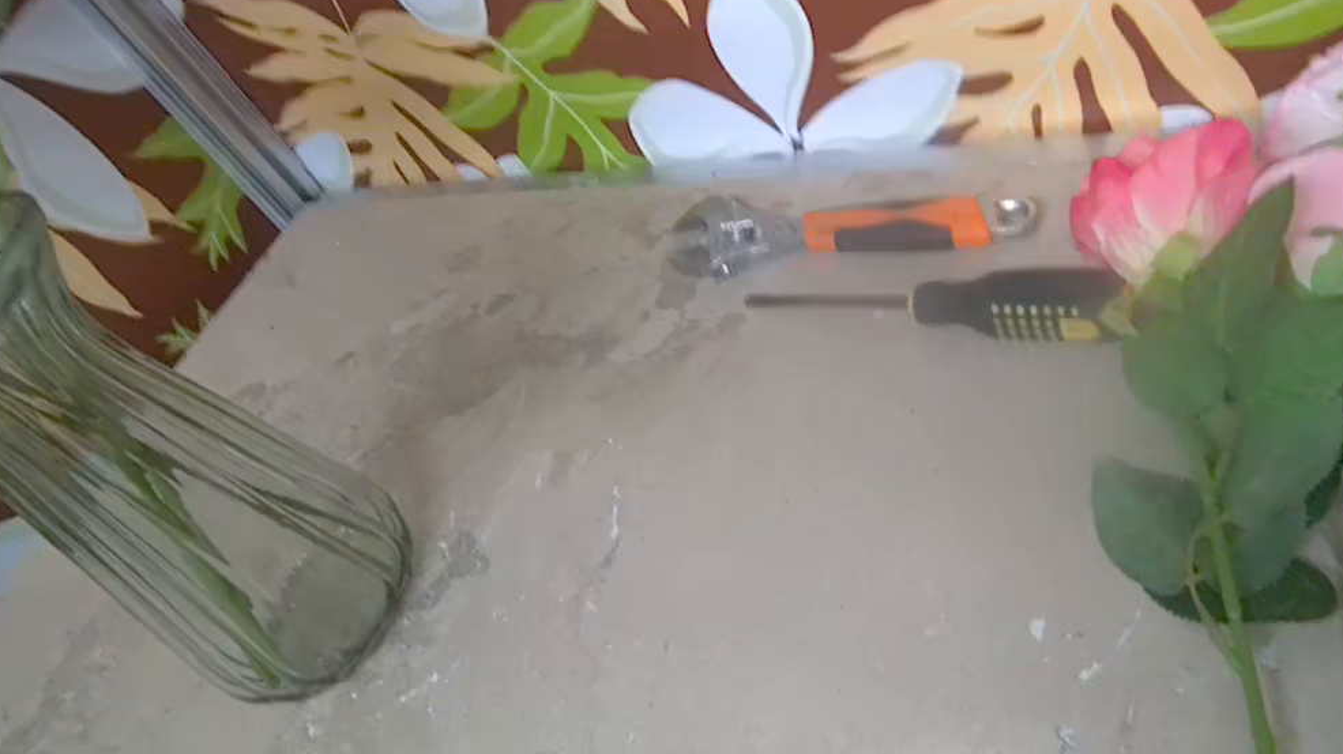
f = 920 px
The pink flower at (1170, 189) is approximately 4 cm in width.
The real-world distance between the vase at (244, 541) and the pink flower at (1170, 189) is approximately 39 cm.
